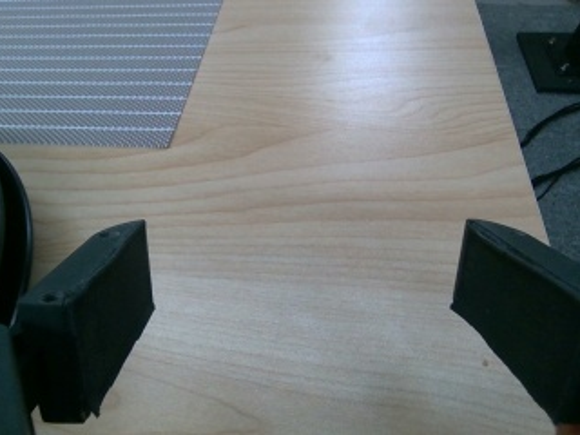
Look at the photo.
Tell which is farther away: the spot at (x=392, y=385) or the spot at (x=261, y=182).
The spot at (x=261, y=182).
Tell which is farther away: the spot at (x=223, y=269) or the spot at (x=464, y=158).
The spot at (x=464, y=158).
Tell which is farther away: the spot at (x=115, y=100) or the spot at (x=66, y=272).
The spot at (x=115, y=100).
